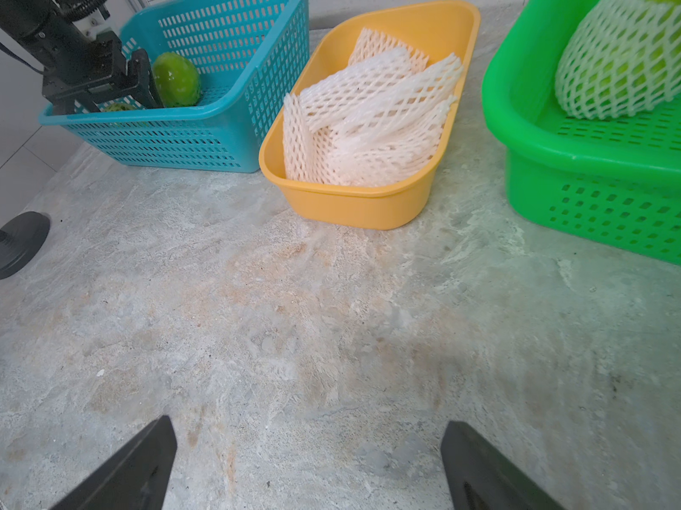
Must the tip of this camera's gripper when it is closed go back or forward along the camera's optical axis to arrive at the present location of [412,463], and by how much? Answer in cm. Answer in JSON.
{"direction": "forward", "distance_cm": 9.8}

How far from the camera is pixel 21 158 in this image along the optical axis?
49.4 centimetres

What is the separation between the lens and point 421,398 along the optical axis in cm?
20.8

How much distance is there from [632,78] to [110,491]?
0.360m

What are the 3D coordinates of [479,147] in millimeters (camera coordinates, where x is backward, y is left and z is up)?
(-308, -135, 98)

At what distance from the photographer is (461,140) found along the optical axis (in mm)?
317

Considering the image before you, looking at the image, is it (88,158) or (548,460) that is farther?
(88,158)

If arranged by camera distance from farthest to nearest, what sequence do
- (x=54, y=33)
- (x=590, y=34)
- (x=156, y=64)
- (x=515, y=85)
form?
(x=156, y=64), (x=54, y=33), (x=590, y=34), (x=515, y=85)

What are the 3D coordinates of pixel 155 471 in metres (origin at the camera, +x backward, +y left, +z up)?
(-0.074, 0.053, -0.058)

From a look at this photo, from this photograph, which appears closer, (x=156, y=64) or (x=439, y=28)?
(x=439, y=28)

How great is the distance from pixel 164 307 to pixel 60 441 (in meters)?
0.149

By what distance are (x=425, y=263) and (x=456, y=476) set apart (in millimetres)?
184

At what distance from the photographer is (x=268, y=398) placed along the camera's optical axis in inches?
8.90

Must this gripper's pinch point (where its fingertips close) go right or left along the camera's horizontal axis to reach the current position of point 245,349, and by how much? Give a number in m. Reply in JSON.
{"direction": "left", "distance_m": 0.077}

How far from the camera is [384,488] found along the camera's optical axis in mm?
185

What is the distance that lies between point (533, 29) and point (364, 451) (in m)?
0.296

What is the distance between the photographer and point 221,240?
322 mm

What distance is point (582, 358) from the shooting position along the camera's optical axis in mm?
204

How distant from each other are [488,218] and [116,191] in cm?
51.1

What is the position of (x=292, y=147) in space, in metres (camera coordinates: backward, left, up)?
(-0.287, 0.050, 0.099)

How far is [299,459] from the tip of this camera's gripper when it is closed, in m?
0.139

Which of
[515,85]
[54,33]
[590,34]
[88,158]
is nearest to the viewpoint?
[515,85]

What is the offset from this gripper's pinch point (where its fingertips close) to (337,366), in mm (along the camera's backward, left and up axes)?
(-137, -7, -29)

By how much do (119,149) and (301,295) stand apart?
1.119ft

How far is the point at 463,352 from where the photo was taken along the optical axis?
0.715ft

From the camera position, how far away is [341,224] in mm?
297

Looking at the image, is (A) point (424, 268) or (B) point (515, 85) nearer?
(B) point (515, 85)
